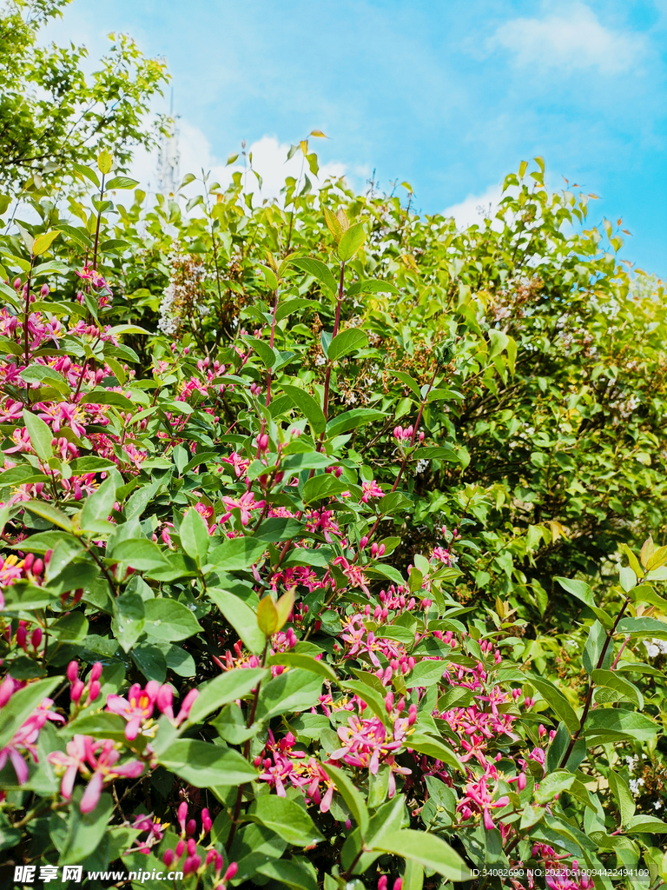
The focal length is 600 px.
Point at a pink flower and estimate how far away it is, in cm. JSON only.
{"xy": [135, 707], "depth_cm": 29.2}
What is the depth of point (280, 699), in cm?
33.0
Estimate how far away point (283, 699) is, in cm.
33.0
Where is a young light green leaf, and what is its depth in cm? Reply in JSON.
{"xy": [425, 853], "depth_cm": 27.1}
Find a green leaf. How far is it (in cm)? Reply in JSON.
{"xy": [207, 764], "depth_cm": 27.4}
